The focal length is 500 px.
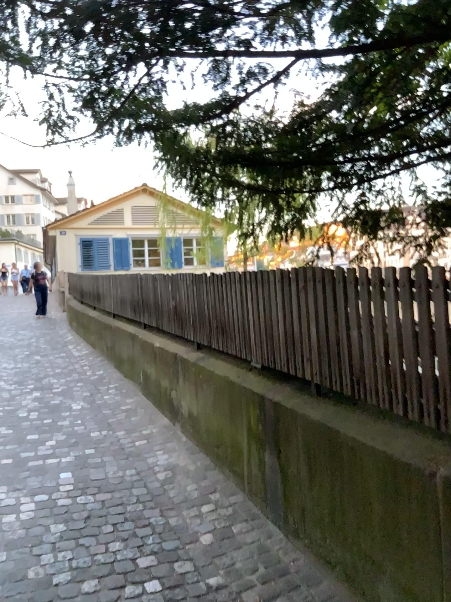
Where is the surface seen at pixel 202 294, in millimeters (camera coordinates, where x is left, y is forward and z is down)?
(176, 3934, -4)

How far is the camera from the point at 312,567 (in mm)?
2348

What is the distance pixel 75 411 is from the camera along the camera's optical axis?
499 centimetres

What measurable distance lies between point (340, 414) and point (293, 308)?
0.64 m

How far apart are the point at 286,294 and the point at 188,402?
1.76 metres

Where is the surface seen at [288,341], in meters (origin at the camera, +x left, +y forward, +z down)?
(-0.35, 2.73, 0.25)

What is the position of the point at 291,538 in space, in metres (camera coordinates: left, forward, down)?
(-0.34, 2.56, 1.24)

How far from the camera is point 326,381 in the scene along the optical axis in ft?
7.92

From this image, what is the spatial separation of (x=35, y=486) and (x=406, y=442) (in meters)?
2.52

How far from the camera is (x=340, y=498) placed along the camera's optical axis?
2.13m

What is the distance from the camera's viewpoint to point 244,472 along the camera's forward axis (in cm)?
312

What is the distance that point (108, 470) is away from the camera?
3607 millimetres

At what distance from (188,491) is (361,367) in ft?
5.47

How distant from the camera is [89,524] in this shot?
284 centimetres

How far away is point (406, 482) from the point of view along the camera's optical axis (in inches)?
68.8

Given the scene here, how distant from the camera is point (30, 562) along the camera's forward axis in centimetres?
247

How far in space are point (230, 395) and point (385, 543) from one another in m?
1.56

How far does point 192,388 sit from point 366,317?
218 cm
